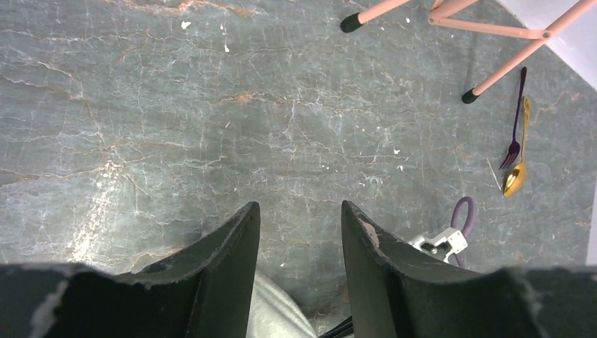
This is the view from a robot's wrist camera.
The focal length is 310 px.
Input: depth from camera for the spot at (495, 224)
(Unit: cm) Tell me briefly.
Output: That's 54.0 cm.
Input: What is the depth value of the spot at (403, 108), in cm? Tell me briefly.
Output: About 45.1 cm.
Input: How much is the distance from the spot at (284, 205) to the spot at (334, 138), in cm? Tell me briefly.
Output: It's about 11.0 cm.
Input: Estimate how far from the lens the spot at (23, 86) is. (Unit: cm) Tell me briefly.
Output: Somewhere near 26.2 cm.
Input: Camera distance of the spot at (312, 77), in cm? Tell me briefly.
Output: It's 38.6 cm away.
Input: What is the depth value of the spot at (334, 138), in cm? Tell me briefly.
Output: Estimated at 39.8 cm.
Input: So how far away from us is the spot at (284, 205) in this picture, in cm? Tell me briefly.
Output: It's roughly 36.5 cm from the lens.
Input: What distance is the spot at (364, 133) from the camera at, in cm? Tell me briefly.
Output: Estimated at 41.8 cm.
